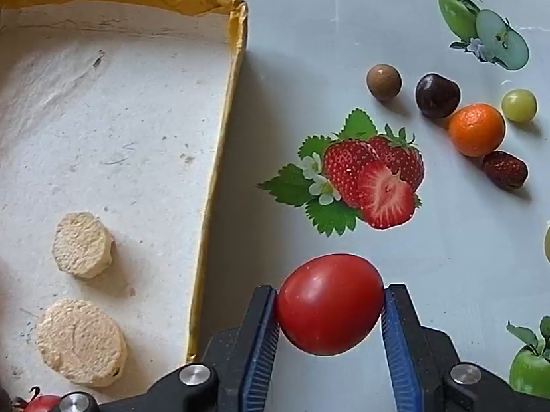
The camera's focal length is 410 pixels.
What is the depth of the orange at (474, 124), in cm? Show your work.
True size ≈ 3.2 cm
Endpoints: (465, 105), (489, 152)
Size in pixels = √((489 − 465)² + (152 − 105)²) = 53 px
Depth = focal length × true size ÷ size in pixels = 410 × 3.2 ÷ 53 = 24.8 cm
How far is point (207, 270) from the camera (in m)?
0.19
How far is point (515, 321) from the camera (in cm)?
20.8
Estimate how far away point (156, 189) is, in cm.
19.4
